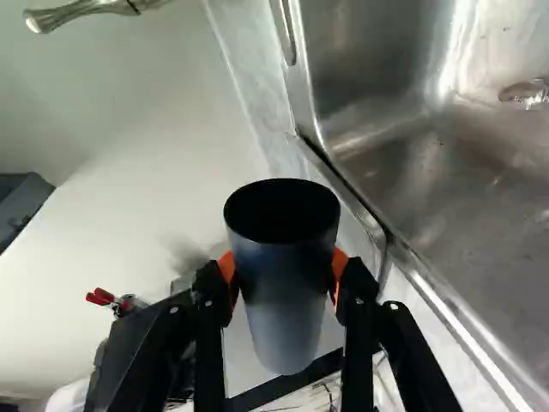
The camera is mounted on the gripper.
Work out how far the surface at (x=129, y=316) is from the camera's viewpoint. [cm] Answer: 54.5 cm.
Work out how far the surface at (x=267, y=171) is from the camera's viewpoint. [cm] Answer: 53.1 cm.
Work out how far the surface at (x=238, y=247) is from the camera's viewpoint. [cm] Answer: 10.4 cm.
